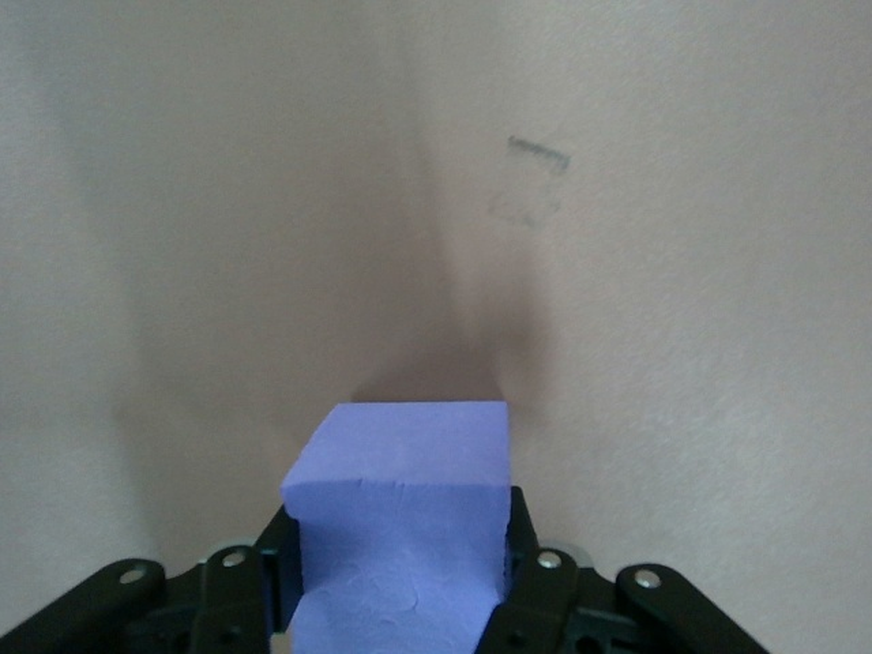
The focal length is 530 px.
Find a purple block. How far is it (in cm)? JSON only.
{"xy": [398, 493], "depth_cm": 12.9}
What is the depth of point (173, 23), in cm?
17.2
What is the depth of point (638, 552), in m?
0.186
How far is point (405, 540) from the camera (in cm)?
13.1
